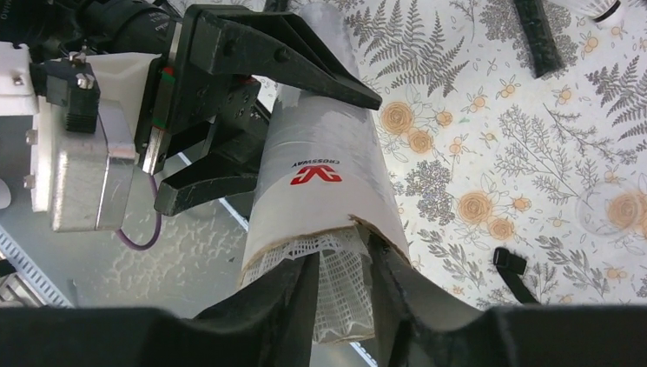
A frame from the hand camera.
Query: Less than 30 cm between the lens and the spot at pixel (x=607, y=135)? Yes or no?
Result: no
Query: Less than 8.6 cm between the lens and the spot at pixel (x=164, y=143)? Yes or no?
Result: no
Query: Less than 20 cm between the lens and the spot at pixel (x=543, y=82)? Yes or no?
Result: no
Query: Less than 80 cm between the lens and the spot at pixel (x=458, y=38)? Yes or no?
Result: yes
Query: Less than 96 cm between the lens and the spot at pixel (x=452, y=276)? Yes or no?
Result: yes
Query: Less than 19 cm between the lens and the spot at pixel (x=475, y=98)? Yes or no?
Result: no
